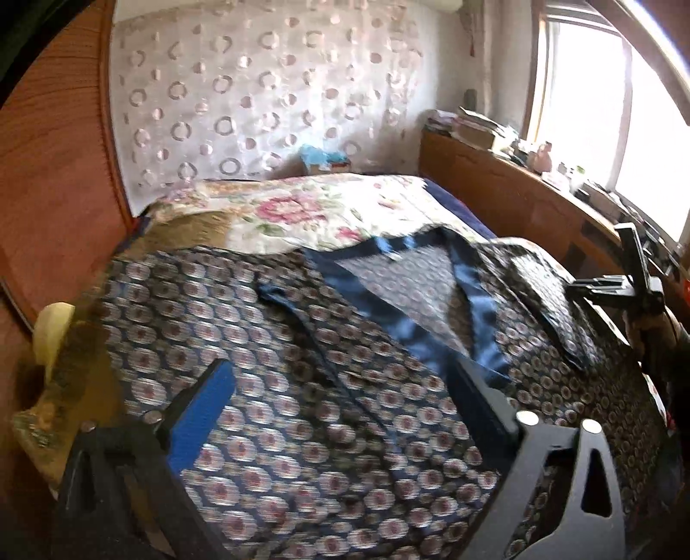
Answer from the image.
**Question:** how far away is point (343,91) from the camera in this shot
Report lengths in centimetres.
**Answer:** About 155.0 cm.

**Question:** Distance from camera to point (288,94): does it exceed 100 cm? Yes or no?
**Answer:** yes

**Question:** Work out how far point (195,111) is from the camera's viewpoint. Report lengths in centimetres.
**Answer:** 132.5 cm.

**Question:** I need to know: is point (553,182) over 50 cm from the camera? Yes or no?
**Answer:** yes

